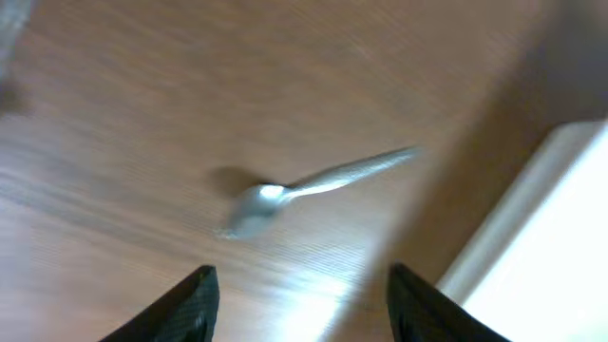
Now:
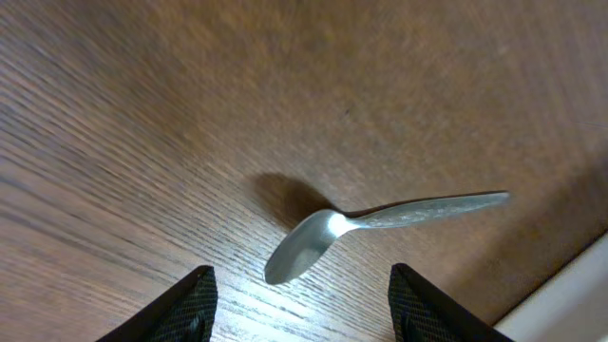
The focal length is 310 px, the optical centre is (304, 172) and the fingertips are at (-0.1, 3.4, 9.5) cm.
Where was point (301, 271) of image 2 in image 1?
[257, 230]
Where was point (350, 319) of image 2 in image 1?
[320, 269]
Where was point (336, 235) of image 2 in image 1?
[279, 203]
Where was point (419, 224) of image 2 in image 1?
[348, 184]
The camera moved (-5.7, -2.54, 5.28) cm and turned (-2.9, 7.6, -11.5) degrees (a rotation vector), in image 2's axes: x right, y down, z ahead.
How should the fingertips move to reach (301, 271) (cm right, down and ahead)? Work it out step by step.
Match in image 1: (257, 230)
Lens distortion: small
Without the rotation = (257, 230) rotated by (2.9, -7.6, 11.5) degrees = (205, 201)
Shift in x = 205 - 301 = -96 px
Pixels from centre = 205 - 304 = -99 px
Depth = (focal length · move right - pixels from centre · move ahead) / shift = (310 · (-5.7) - (-99) · 5.28) / (-96) = (-1767 - (-522.72)) / (-96) = -1244.28 / (-96) = 13.0 cm
Right of the camera = (x - centre x) · depth / focal length = (301 - 304) · 13.0 / 310 = -0.1 cm
Down from the camera = (y - centre y) · depth / focal length = (271 - 172) · 13.0 / 310 = 4.2 cm
From the fingertips = (right, down, depth) - fingertips = (-0.1, 4.2, 13.0) - (-0.1, 3.4, 9.5) = (0.0, 0.8, 3.5) cm
Between the fingers? no
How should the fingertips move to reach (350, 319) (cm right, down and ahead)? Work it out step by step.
Match in image 1: (320, 269)
Lens distortion: small
Without the rotation = (320, 269) rotated by (2.9, -7.6, 11.5) degrees = (261, 250)
Shift in x = 261 - 350 = -89 px
Pixels from centre = 261 - 304 = -43 px
Depth = (focal length · move right - pixels from centre · move ahead) / shift = (310 · (-5.7) - (-43) · 5.28) / (-89) = (-1767 - (-227.04)) / (-89) = -1539.96 / (-89) = 17.3 cm
Right of the camera = (x - centre x) · depth / focal length = (350 - 304) · 17.3 / 310 = 2.6 cm
Down from the camera = (y - centre y) · depth / focal length = (319 - 172) · 17.3 / 310 = 8.2 cm
From the fingertips = (right, down, depth) - fingertips = (2.6, 8.2, 17.3) - (-0.1, 3.4, 9.5) = (2.7, 4.8, 7.8) cm
Between the fingers? no
